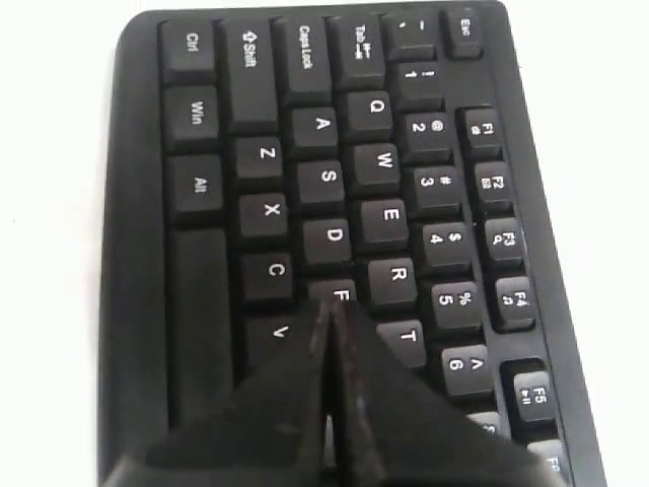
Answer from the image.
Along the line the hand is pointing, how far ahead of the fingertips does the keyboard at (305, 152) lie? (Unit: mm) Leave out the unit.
59

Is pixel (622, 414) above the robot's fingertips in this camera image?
no

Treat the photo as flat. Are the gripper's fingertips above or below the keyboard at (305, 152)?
below

